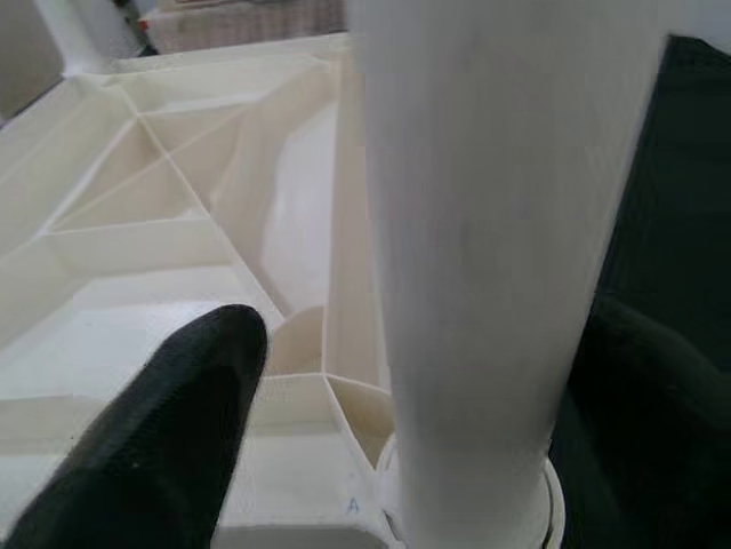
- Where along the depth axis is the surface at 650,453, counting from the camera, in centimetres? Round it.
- about 7 cm
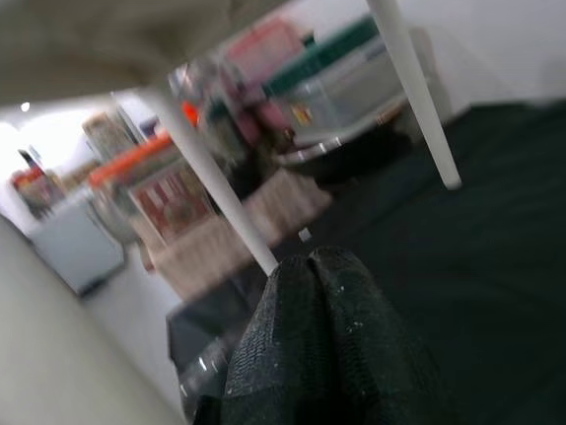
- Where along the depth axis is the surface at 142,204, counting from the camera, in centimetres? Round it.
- about 115 cm
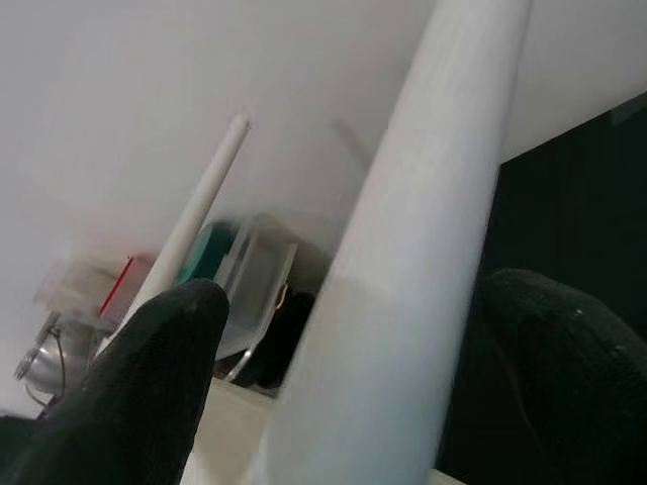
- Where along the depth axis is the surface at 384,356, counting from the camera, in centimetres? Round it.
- about 10 cm
